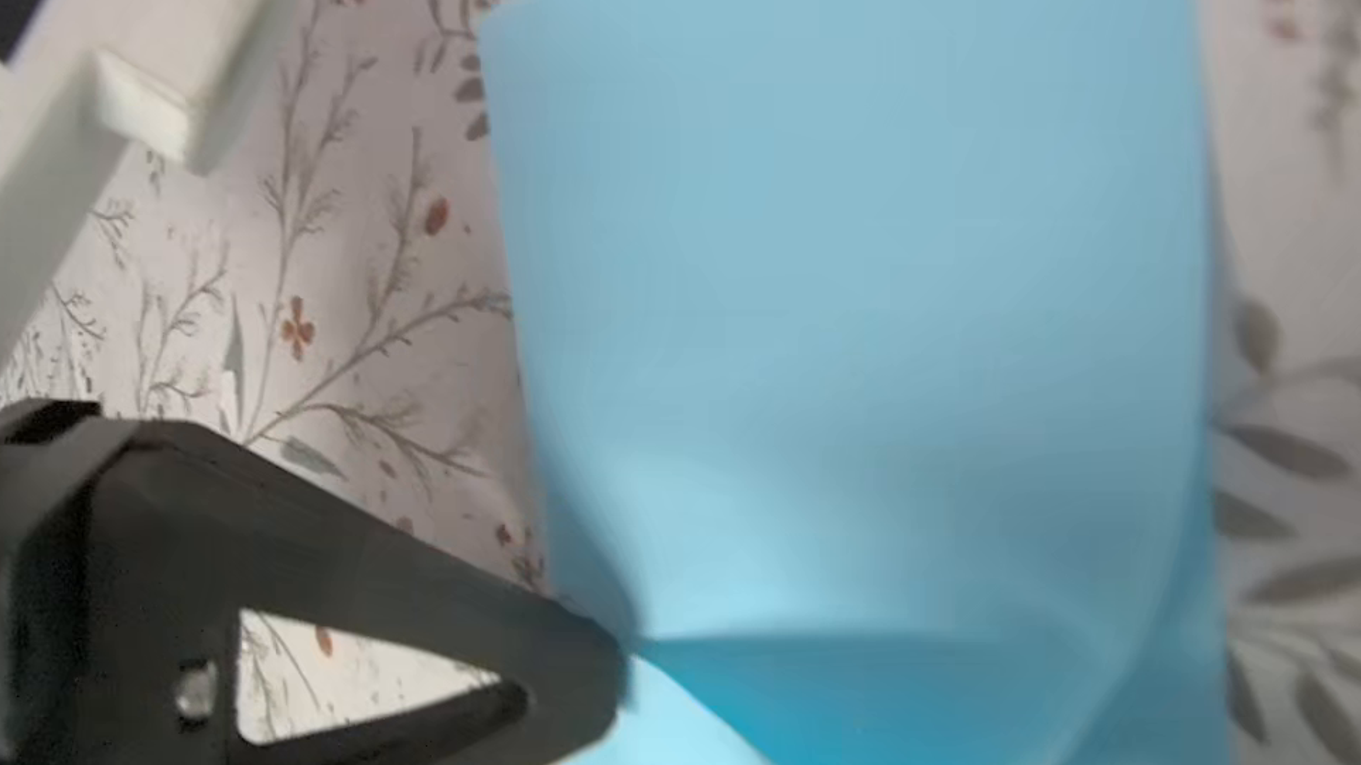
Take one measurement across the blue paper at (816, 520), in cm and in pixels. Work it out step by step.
Real size ≈ 9.5 cm
Edge pixels: (548, 540), (1206, 492)
Size in pixels = √((1206 − 548)² + (540 − 492)²) = 660 px
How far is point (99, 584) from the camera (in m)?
0.113
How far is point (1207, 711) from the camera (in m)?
0.097
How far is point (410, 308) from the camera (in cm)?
19.3
